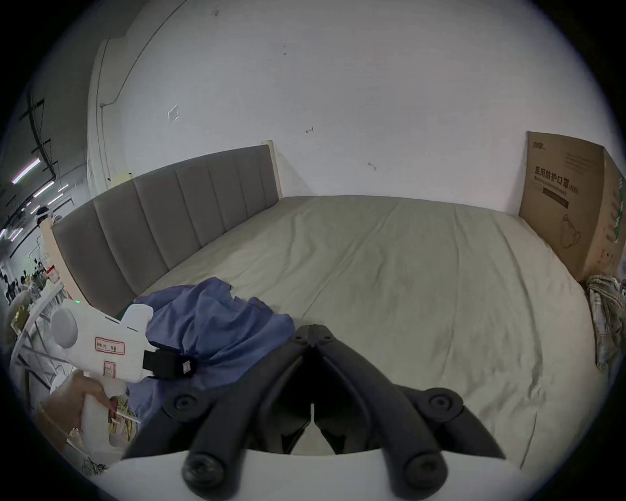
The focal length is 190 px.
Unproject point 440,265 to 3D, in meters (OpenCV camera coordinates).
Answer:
(0.311, 0.037, 0.384)

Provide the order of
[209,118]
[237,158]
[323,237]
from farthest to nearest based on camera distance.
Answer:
1. [209,118]
2. [237,158]
3. [323,237]

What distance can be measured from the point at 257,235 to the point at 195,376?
1.736ft

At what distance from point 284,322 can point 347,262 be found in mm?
223

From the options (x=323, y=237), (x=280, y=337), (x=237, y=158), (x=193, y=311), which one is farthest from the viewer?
(x=237, y=158)

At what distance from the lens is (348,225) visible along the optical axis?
636mm

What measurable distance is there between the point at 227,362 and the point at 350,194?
3.206ft

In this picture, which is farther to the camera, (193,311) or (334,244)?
(334,244)

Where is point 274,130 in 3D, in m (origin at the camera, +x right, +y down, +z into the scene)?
(-0.231, -0.725, 0.956)

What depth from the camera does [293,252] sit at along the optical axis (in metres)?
0.523

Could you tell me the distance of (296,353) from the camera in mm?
78

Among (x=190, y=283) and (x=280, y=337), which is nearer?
(x=280, y=337)

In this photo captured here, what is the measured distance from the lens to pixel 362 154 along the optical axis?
0.859 m

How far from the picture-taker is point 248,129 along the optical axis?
100.8 centimetres

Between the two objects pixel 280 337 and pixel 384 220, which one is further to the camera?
pixel 384 220

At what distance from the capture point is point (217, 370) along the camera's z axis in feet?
0.755

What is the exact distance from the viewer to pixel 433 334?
24.4 cm

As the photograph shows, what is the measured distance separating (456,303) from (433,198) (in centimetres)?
74.3

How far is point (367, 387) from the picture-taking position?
2.13 inches

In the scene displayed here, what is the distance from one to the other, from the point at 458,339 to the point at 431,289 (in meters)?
0.127

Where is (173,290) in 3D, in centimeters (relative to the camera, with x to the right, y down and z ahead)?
(-37.4, 10.6, 40.1)

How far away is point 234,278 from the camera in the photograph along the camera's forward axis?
45.3 cm

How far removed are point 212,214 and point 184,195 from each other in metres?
0.158
